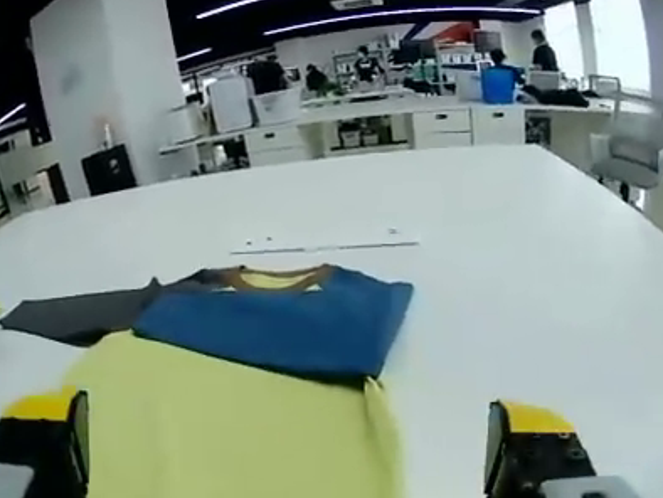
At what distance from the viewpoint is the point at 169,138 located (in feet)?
8.432

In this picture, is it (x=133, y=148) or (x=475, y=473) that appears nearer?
(x=475, y=473)

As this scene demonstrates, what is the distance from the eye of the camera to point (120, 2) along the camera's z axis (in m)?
2.012

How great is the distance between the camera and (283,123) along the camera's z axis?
228.0 cm

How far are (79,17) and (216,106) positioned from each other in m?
1.529

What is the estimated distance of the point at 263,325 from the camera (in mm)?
366

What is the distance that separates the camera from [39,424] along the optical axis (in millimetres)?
63

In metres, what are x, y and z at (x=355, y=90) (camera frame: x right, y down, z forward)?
(0.437, -2.472, 5.183)

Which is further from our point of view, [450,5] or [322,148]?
[450,5]

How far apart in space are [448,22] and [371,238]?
6.870 m

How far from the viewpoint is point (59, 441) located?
6.0 cm

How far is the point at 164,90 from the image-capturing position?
2.670 metres

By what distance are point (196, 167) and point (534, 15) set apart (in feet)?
22.227

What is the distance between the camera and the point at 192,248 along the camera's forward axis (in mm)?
594

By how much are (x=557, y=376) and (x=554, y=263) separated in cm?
19.6

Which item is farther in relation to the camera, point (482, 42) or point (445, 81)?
point (445, 81)

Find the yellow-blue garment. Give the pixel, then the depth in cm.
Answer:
[265,436], 24.1 cm

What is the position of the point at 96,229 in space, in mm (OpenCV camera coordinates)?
(-617, -47, 795)

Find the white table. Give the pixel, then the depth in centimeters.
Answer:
(567, 293), 34.1 centimeters
